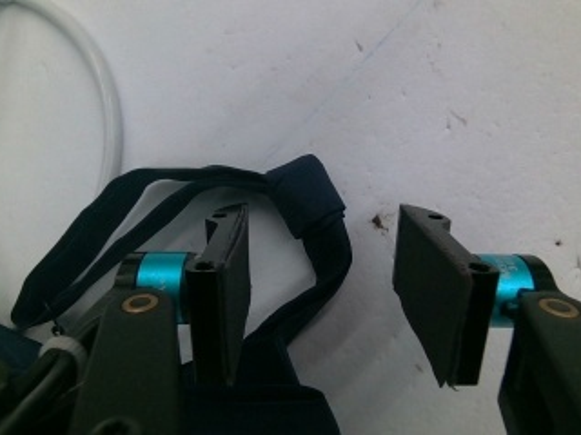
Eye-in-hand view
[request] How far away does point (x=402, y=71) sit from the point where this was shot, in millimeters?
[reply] 129
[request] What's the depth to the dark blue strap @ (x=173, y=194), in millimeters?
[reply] 122
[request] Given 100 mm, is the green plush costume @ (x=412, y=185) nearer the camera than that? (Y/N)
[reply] not in frame
